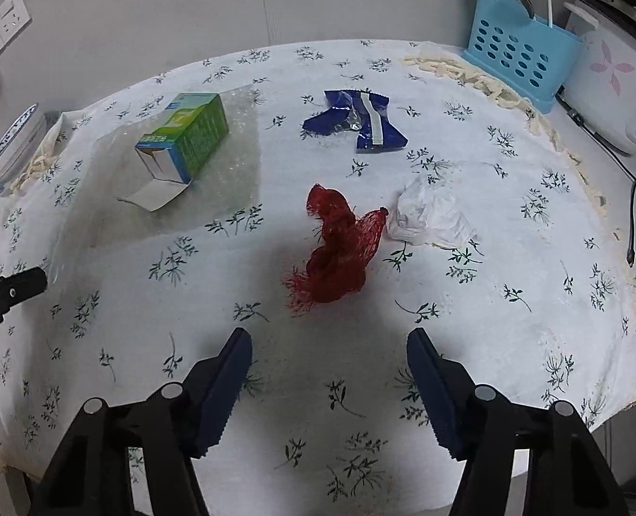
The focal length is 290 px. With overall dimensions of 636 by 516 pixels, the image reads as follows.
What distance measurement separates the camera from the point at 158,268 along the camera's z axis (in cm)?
20.7

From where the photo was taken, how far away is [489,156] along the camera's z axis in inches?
9.50

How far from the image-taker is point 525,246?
19.8cm

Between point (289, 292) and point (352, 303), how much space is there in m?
0.042

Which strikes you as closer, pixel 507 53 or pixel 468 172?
pixel 468 172

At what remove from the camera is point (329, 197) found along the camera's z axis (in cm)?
19.3

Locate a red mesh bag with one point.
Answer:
[337,251]

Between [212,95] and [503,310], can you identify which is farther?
[212,95]

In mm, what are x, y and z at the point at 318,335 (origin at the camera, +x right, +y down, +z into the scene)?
(0, 49, 180)

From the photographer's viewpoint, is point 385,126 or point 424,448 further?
point 385,126

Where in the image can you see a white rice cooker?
(628, 80)

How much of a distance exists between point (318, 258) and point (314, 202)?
0.125 ft

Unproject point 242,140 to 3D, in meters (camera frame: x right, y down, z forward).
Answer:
(-0.074, -0.114, 0.262)

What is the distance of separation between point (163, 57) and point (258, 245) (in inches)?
15.29

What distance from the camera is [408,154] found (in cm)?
24.3

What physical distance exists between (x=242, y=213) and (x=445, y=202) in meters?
0.157

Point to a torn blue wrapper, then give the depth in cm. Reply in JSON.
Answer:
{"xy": [357, 118], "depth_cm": 24.3}

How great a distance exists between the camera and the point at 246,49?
35.7cm

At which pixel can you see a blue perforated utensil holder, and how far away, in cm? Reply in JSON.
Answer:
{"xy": [520, 57], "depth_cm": 24.9}

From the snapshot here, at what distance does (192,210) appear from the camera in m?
0.228

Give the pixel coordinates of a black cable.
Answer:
[631,225]

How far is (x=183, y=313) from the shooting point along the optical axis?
0.623 feet

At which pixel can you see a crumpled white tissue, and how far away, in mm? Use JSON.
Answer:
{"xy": [429, 217], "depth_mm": 202}
